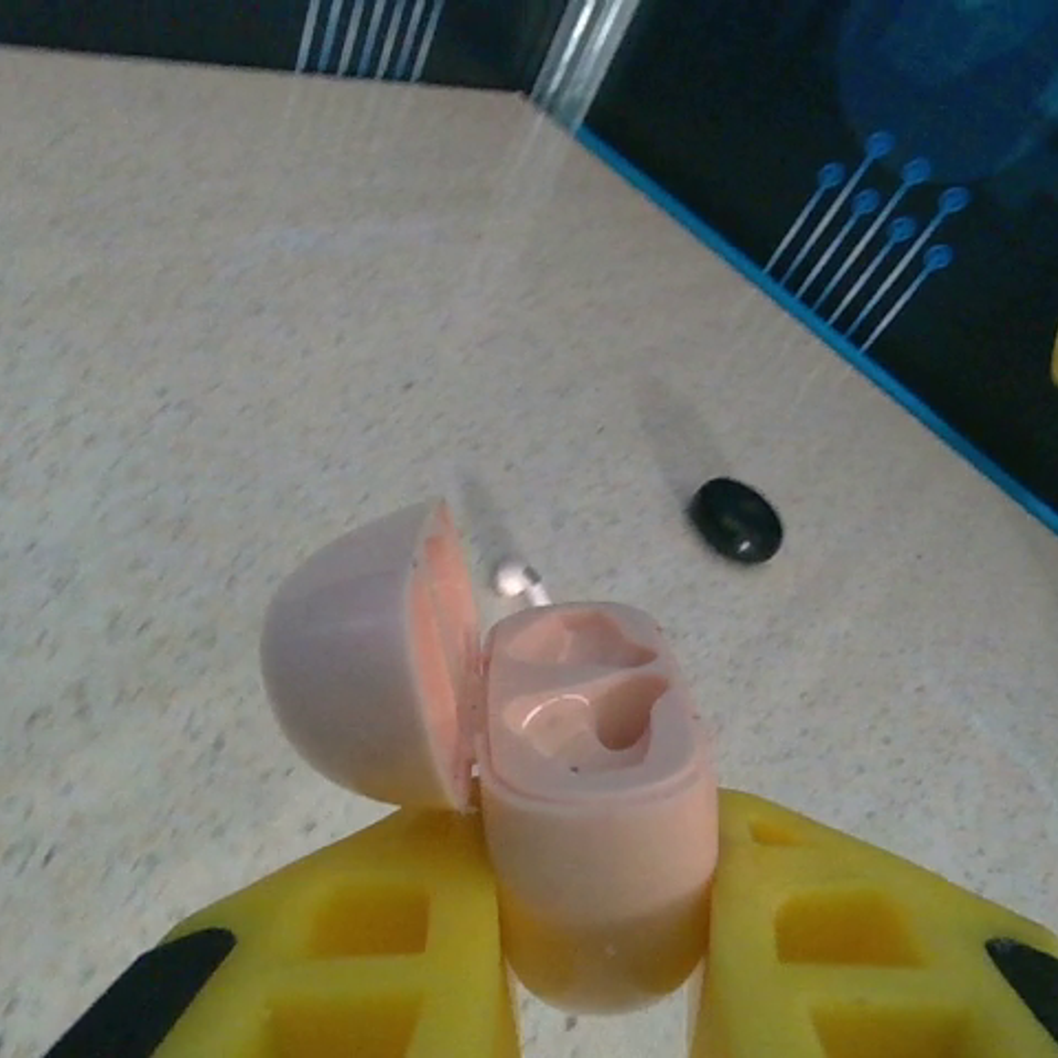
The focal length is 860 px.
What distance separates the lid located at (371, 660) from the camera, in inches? 2.5
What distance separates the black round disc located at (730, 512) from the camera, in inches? 16.3
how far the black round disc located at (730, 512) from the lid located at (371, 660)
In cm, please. 35.9
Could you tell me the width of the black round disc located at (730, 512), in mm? 48
